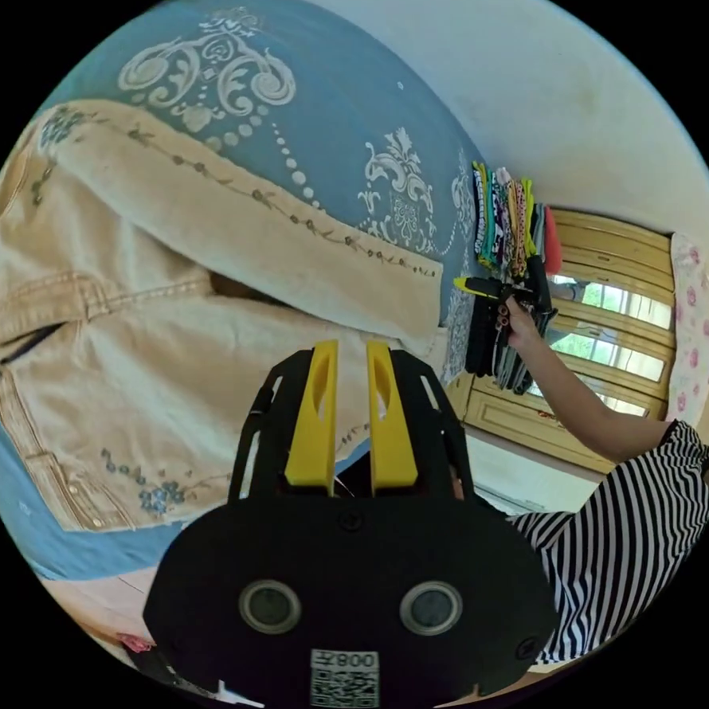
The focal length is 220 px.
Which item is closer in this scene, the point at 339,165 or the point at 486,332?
the point at 339,165

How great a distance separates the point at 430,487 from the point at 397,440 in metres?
0.020

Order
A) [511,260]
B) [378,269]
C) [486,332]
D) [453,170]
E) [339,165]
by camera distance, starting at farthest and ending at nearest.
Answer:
[486,332]
[511,260]
[453,170]
[378,269]
[339,165]

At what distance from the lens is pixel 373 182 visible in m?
0.299

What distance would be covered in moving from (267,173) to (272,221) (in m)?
0.062

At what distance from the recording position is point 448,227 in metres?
0.532

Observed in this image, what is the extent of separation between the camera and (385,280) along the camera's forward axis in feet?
1.229

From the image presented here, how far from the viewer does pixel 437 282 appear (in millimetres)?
525

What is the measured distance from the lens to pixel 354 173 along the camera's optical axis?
0.879ft

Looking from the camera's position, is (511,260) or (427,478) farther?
(511,260)

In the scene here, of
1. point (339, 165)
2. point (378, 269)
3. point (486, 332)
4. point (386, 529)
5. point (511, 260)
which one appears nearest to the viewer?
point (386, 529)

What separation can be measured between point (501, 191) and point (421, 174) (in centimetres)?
46.6

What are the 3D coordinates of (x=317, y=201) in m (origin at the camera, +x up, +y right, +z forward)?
(0.196, -0.047, 0.245)

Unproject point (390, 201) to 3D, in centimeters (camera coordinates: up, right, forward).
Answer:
(27.3, 6.5, 34.1)

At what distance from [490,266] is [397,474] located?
0.963 metres

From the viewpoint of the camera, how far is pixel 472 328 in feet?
2.973

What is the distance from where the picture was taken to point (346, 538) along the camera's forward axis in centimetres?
4.3

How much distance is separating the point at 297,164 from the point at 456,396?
1916mm

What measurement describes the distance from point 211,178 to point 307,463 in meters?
0.243

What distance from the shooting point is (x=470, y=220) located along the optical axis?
0.651 metres

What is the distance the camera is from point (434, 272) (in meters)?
0.500

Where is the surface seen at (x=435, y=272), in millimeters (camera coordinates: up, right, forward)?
(200, 197, 503)

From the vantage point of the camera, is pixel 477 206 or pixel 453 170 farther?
pixel 477 206
